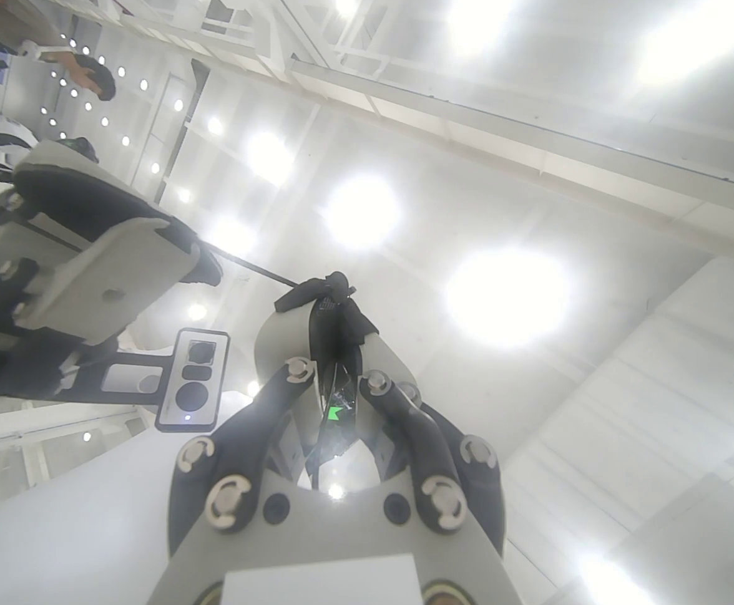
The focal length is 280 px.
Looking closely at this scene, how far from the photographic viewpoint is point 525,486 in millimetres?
2786

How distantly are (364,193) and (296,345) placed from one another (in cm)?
360.0

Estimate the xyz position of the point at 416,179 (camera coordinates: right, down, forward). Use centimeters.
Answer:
(52.3, -136.5, 320.2)

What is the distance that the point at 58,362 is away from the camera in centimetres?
8.4

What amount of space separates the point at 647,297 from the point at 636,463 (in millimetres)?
1343

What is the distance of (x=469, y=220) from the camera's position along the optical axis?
2.987 meters

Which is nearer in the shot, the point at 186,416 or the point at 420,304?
the point at 186,416

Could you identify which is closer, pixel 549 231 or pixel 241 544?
pixel 241 544

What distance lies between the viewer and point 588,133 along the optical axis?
2473 millimetres

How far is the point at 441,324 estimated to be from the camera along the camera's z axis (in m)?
3.058

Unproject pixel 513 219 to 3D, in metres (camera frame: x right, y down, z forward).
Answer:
(1.379, -0.795, 2.846)

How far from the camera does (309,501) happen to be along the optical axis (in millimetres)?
63

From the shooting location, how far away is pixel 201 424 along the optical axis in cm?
16.3

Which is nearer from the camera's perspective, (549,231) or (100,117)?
(549,231)

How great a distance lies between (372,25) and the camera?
3339mm

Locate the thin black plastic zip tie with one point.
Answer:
(251,267)

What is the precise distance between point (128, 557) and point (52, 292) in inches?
13.91

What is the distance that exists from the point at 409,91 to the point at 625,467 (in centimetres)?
395.1
